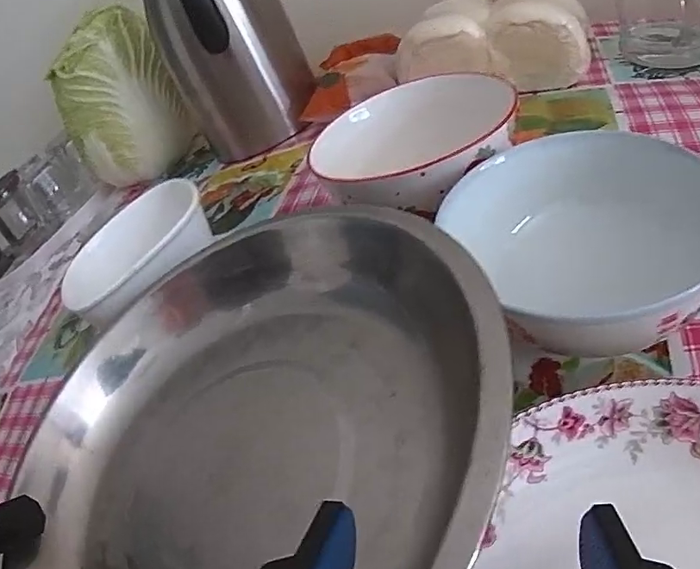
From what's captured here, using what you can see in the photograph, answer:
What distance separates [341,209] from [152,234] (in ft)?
0.673

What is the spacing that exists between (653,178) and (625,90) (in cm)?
19.0

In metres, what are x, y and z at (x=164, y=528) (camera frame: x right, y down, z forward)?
(-0.078, 0.092, 0.186)

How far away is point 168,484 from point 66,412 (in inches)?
2.84

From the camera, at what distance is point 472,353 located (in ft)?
0.469

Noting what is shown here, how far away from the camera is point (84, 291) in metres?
0.331

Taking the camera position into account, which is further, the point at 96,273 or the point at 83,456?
the point at 96,273

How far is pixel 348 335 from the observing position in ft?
0.688

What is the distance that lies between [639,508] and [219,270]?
20.7 cm

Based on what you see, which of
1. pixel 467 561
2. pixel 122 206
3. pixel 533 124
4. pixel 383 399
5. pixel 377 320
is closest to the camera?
pixel 467 561

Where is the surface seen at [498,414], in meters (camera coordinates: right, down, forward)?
(0.035, 0.030, 0.118)

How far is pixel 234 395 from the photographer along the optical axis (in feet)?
0.722

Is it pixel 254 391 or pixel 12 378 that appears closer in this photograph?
pixel 254 391

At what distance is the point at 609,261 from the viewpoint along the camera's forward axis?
0.190m

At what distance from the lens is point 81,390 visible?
0.772 ft

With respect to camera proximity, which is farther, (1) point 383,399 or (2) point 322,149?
(2) point 322,149

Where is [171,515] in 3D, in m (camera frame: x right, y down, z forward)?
(-0.075, 0.087, 0.190)

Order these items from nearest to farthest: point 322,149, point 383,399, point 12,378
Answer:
point 383,399, point 322,149, point 12,378

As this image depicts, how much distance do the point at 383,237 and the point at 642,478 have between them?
5.03 inches

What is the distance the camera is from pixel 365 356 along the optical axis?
0.649ft

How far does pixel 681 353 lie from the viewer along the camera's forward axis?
0.176 meters

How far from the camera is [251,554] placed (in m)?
0.161

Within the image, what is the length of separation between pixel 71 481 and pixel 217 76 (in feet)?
1.232
